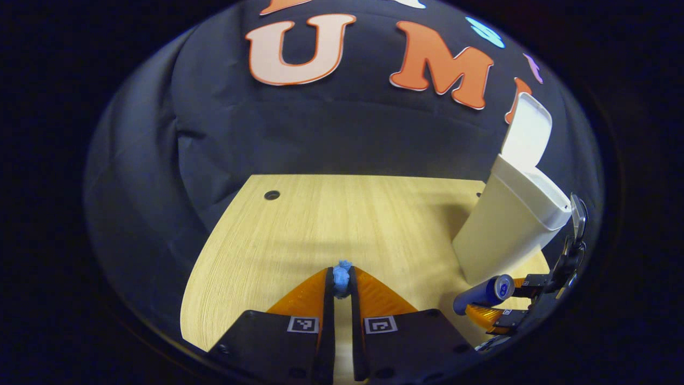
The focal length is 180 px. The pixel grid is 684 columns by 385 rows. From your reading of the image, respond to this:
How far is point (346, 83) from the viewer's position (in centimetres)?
35.6

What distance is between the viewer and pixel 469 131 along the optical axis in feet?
1.47

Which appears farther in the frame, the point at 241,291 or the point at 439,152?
the point at 439,152

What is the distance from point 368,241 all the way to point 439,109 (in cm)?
47.1

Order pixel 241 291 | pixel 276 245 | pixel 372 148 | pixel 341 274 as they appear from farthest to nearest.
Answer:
pixel 372 148, pixel 276 245, pixel 241 291, pixel 341 274

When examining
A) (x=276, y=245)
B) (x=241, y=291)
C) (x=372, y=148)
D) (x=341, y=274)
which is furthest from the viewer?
(x=372, y=148)

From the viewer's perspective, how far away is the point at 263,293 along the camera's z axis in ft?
0.84

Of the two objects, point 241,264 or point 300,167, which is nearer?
point 241,264

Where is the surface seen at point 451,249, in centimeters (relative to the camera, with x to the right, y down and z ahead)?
(27.3, 15.8, 34.7)

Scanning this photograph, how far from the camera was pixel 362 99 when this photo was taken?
395 millimetres

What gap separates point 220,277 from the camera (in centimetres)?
26.4

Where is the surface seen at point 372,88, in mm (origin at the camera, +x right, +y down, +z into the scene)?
(80, -309, 371)

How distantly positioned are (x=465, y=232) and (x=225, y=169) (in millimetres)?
710

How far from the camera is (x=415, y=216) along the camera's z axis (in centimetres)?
44.8

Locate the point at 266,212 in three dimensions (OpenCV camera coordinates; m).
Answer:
(-0.208, 0.063, 0.443)

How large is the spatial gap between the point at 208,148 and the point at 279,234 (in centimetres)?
37.5

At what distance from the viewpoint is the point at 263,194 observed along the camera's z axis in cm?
49.7

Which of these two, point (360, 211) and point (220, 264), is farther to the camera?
point (360, 211)

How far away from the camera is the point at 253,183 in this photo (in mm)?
535

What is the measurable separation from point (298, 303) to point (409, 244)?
1.140 ft

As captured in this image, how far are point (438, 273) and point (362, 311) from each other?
31.5cm

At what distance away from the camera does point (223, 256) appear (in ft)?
1.02

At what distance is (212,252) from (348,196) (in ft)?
1.38
